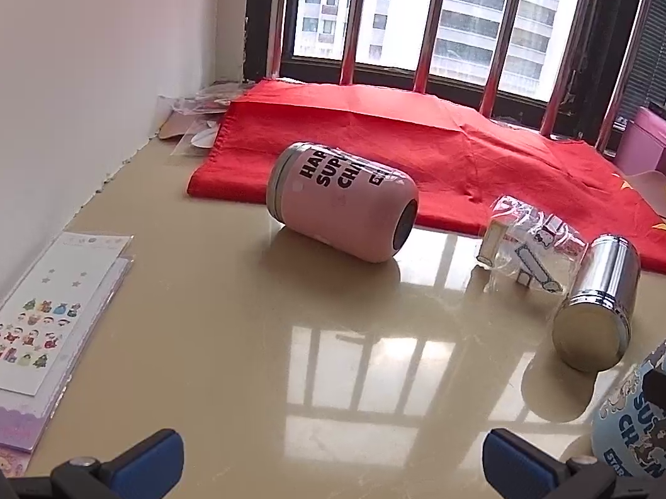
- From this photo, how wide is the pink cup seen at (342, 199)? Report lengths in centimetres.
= 7
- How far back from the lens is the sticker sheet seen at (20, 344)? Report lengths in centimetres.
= 28
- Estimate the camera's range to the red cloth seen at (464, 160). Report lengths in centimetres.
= 54
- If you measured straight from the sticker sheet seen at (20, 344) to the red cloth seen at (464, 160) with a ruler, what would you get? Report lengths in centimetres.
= 51
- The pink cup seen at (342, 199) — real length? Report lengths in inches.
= 5
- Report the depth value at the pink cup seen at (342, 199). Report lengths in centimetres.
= 35
